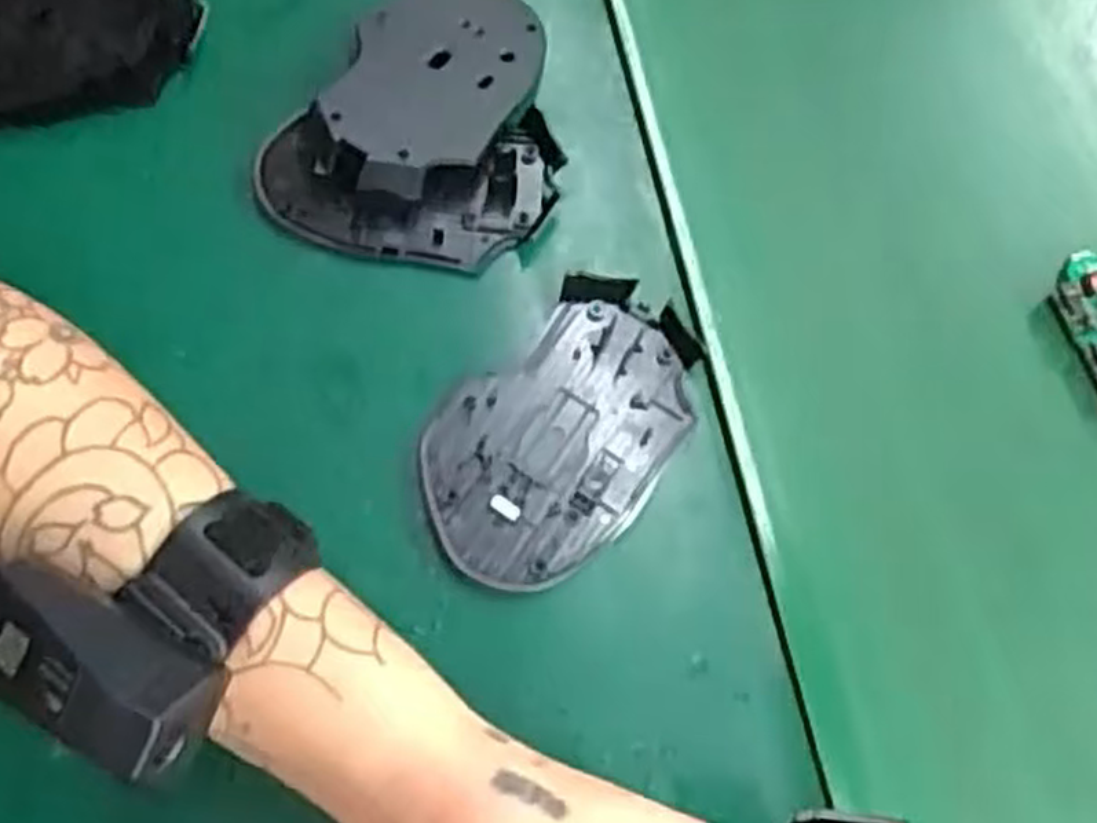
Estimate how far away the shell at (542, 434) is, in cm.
38.2
